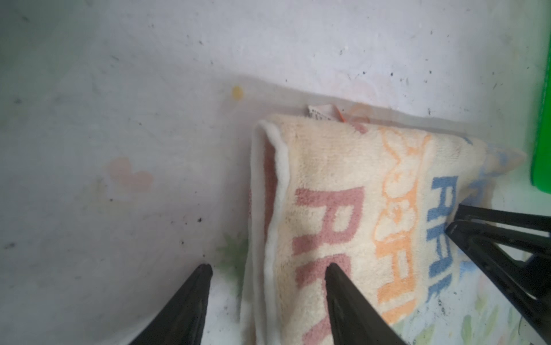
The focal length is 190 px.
Question: how far away is the point at (353, 291) from the camera in this shot
Answer: roughly 7.4 cm

Question: What's the depth of the point at (349, 120) in this frame?
Answer: roughly 12.8 cm

Question: I want to know how far the point at (399, 61) is from the point at (231, 26).
Answer: roughly 12.8 cm

